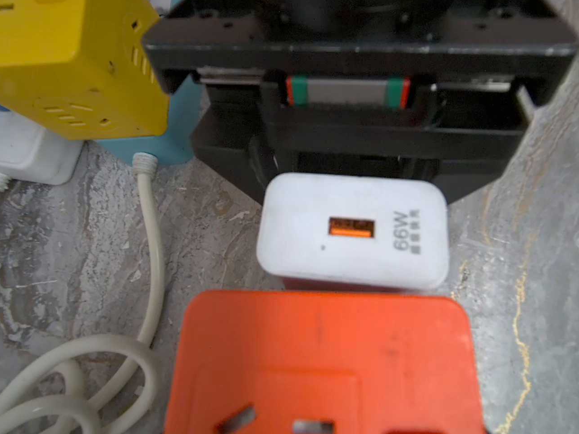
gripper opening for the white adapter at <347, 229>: 1.0 inches
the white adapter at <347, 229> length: 1.8 inches
